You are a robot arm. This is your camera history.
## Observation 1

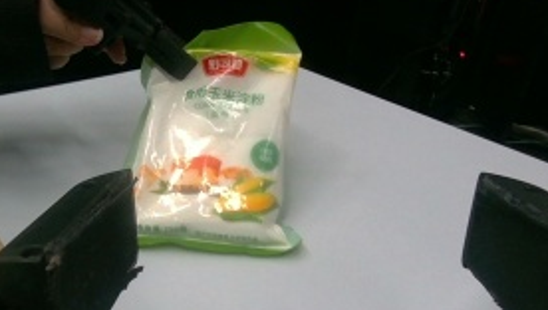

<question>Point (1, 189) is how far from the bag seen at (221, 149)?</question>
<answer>8.0 inches.</answer>
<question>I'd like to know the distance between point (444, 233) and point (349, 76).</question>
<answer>56.3 inches.</answer>
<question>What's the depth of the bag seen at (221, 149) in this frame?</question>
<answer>13.5 inches.</answer>
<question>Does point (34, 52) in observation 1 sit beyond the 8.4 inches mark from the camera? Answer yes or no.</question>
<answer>Yes.</answer>
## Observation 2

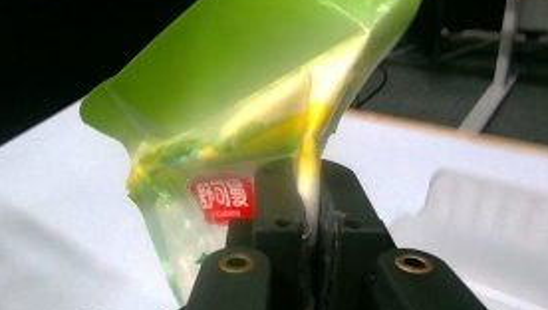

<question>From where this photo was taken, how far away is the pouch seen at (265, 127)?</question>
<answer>5.0 inches.</answer>
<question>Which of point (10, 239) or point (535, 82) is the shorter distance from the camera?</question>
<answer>Point (10, 239).</answer>
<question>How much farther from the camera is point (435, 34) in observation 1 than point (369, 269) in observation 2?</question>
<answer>73.9 inches.</answer>
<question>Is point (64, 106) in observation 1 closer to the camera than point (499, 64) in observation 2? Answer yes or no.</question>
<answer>Yes.</answer>
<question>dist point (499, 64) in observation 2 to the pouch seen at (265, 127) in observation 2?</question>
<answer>70.4 inches.</answer>
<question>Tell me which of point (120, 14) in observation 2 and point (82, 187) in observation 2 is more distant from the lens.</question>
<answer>Point (120, 14) in observation 2.</answer>
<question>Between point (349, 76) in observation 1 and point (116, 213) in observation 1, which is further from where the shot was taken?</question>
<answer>Point (349, 76) in observation 1.</answer>
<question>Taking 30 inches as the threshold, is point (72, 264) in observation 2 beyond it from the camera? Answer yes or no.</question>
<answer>No.</answer>
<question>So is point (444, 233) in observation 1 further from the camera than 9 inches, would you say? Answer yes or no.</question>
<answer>Yes.</answer>
